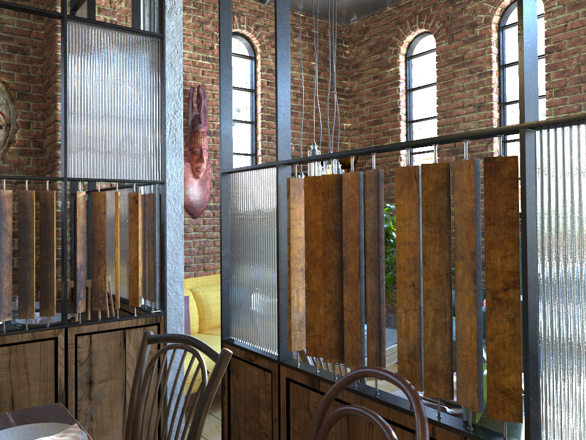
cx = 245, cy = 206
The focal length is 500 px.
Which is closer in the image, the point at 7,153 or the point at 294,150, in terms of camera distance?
the point at 7,153

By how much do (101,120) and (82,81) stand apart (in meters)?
0.17

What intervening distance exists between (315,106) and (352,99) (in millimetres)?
483

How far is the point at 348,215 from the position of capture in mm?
1289

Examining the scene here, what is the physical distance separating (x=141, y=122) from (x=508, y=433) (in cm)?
178

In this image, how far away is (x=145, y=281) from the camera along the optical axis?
238 centimetres

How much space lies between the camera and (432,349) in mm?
1076

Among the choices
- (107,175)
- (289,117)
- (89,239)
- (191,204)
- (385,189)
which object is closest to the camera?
(289,117)

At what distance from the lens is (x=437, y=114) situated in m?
4.51

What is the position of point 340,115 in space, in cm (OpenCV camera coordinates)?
(101, -97, 536)

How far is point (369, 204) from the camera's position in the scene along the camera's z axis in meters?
1.23

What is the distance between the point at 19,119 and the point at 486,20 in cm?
373

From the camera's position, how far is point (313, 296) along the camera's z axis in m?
1.40

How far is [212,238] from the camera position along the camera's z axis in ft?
14.6

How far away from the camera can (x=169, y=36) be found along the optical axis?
259 centimetres

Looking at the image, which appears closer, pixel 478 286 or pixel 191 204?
pixel 478 286

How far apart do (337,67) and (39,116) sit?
311 cm

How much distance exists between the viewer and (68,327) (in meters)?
2.03

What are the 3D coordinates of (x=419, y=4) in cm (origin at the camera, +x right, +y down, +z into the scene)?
(161, -187, 467)

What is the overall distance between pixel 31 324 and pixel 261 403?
140 centimetres

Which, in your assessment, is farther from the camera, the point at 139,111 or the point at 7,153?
the point at 7,153

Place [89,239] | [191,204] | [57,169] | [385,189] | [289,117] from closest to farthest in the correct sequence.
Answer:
[289,117]
[89,239]
[57,169]
[191,204]
[385,189]

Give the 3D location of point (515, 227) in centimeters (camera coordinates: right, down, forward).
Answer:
(51, 4, 95)
